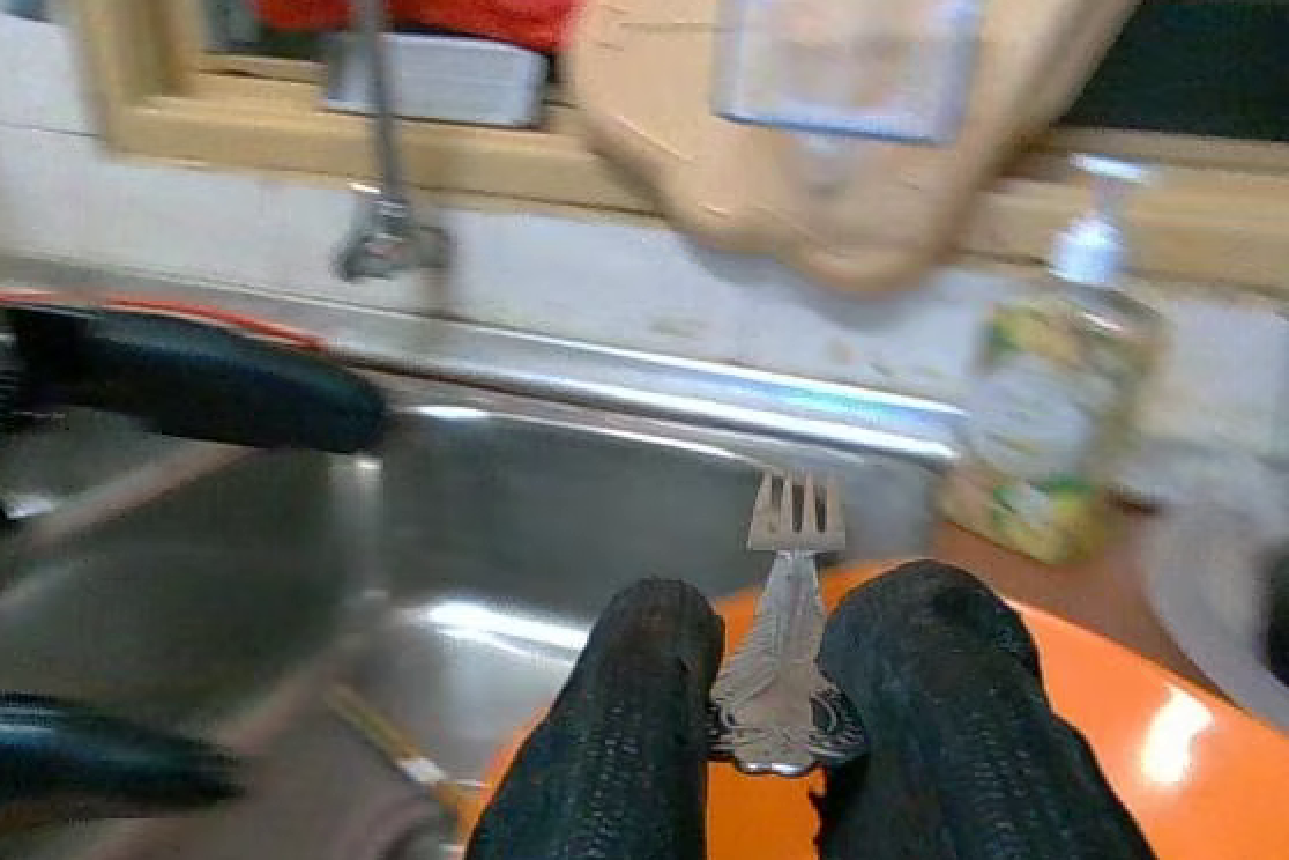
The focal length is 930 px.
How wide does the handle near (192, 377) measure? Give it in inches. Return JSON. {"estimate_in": 0.9}
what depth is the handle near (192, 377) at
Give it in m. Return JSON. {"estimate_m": 0.179}
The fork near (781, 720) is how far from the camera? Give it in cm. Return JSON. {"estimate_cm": 9.2}
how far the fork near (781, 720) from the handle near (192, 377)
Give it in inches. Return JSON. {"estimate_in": 5.7}
